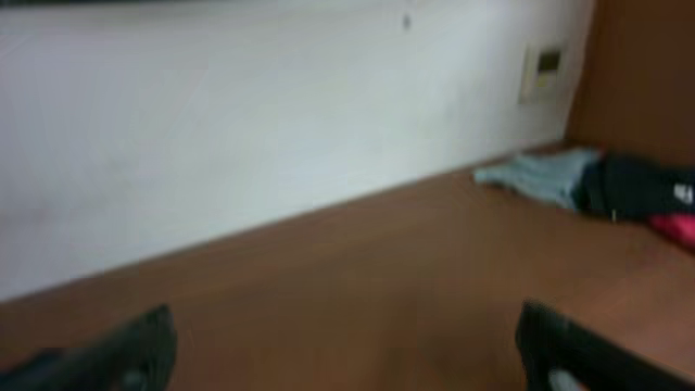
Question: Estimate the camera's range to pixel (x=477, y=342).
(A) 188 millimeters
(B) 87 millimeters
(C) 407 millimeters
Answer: (C)

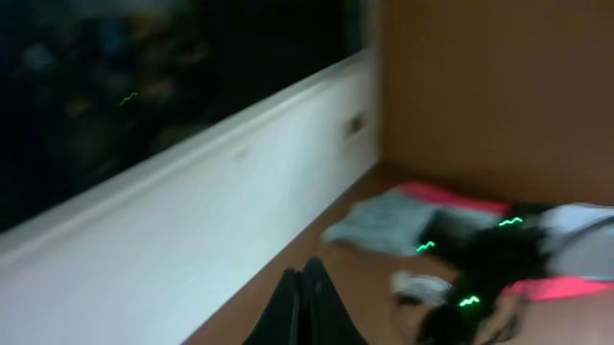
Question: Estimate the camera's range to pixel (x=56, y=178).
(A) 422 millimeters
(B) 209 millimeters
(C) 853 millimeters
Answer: (A)

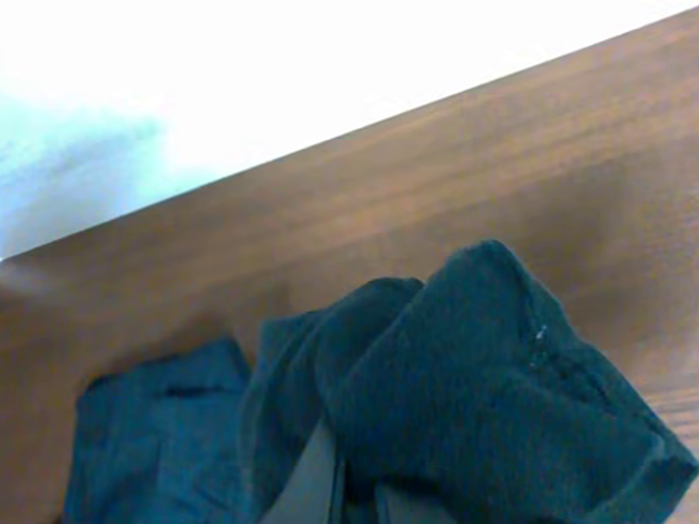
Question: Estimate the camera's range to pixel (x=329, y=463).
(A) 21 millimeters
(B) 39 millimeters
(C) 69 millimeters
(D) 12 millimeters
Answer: (C)

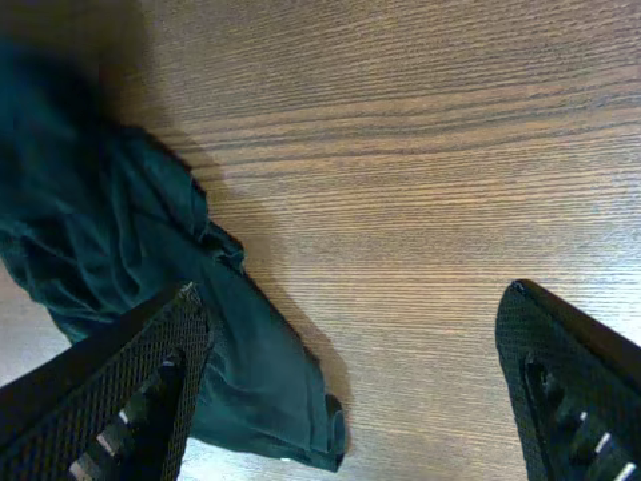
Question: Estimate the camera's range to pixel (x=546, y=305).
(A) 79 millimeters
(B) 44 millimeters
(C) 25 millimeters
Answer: (A)

